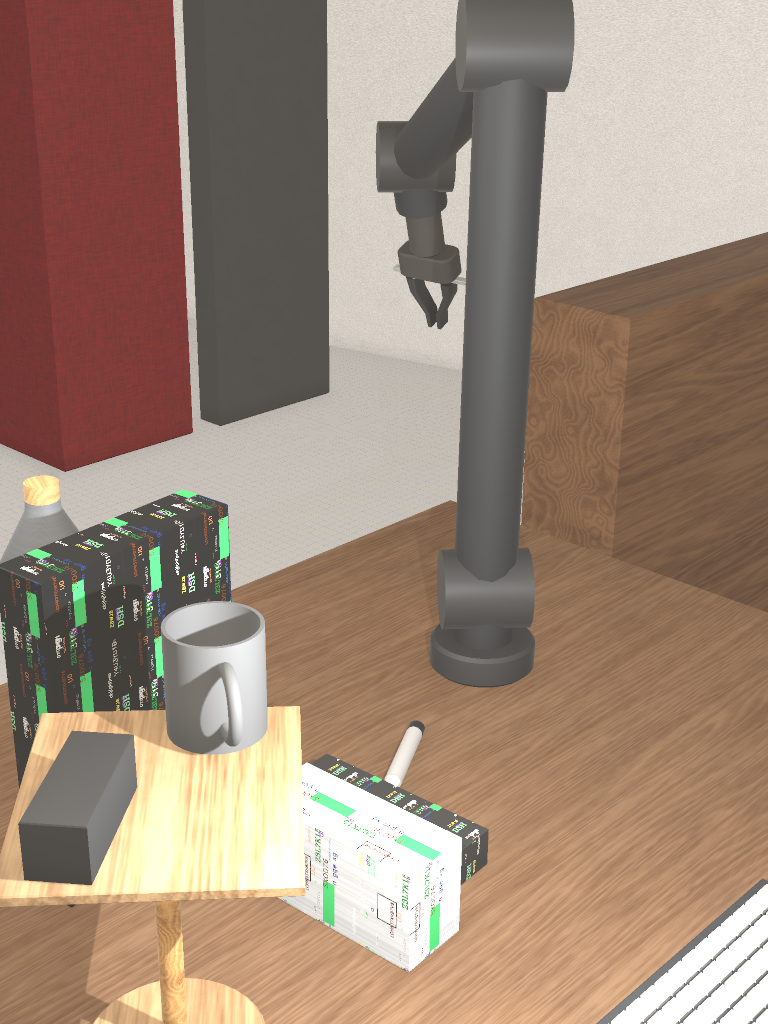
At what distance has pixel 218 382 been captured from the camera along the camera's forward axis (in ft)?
13.551

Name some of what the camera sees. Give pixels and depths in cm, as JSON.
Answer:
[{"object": "marker", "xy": [405, 753], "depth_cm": 137.7}, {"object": "box", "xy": [78, 808], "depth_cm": 86.1}]

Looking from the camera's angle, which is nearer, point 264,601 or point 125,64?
point 264,601

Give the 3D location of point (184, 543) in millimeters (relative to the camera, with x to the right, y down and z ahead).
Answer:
(-166, 26, 1184)

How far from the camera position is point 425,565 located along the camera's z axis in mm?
1814

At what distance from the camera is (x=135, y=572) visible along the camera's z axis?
114.6cm

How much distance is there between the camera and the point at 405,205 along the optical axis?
5.967 feet

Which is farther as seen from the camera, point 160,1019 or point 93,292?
point 93,292

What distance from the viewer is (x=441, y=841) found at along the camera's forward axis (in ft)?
3.673

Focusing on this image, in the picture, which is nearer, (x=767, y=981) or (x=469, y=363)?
(x=767, y=981)

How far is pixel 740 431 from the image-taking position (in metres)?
2.559

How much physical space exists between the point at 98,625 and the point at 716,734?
0.662m

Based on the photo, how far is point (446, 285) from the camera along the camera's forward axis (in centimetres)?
190.0

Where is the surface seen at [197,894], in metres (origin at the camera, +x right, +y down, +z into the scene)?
(-0.113, 0.231, 0.858)

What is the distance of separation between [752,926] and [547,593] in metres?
0.649

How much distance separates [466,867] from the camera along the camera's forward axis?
47.81 inches

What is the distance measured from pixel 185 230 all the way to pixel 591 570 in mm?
3680

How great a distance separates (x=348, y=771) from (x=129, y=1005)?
31.7cm
